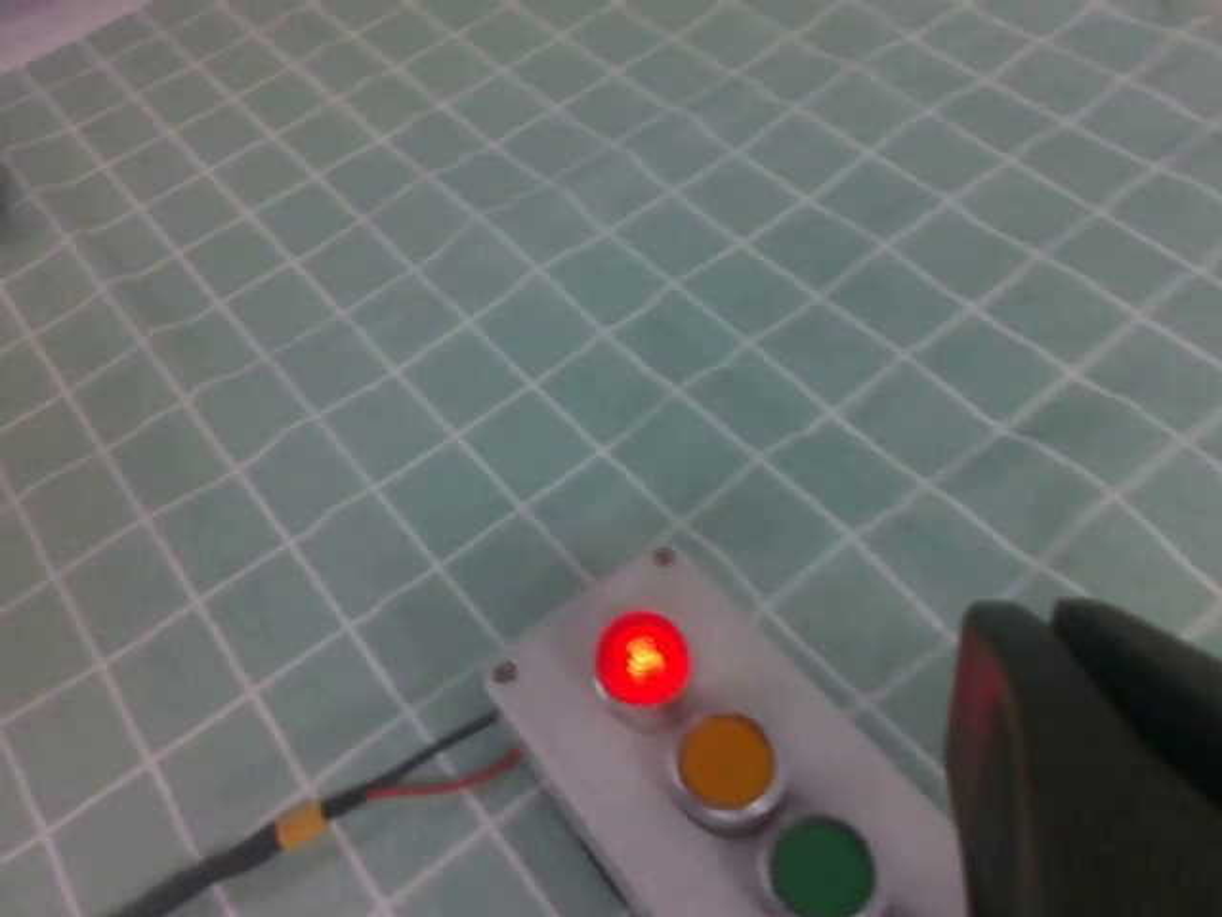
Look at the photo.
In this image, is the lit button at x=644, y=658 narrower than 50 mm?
yes

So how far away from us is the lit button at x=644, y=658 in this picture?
Roughly 0.32 m.

